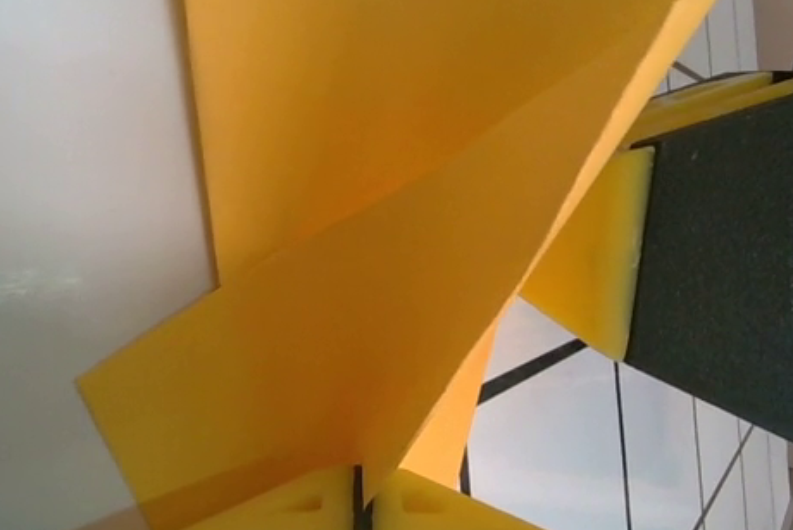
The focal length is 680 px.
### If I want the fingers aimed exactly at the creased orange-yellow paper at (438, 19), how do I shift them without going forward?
That's 0.9 centimeters right and 6.1 centimeters up.

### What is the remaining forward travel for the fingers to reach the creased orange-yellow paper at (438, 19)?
1.5 centimeters in the pointing direction.

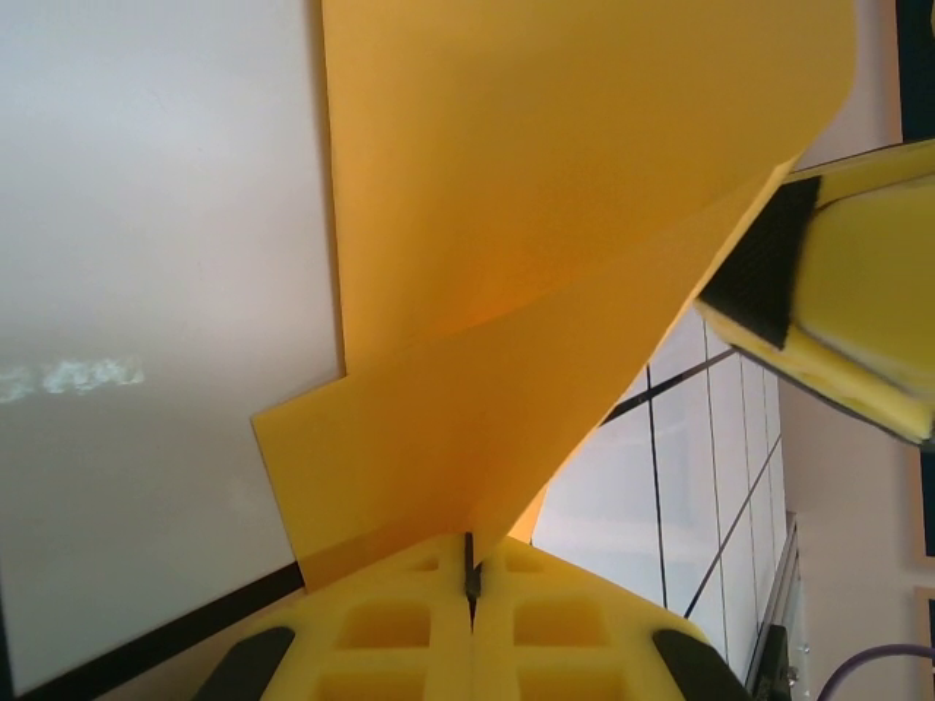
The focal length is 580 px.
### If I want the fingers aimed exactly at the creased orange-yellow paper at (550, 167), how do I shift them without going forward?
That's 1.1 centimeters right and 5.9 centimeters up.

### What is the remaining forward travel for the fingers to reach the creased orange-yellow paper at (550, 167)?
2.2 centimeters in the pointing direction.

